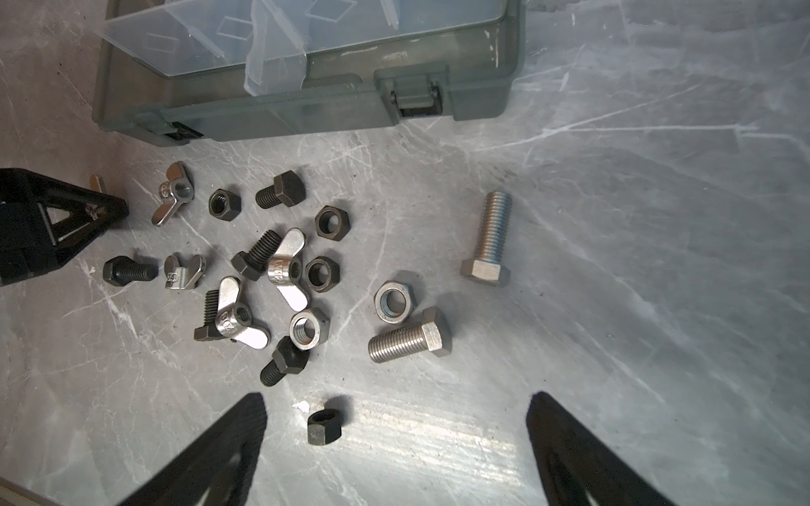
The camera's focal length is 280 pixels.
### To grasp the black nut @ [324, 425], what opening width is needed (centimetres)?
About 2.1 cm

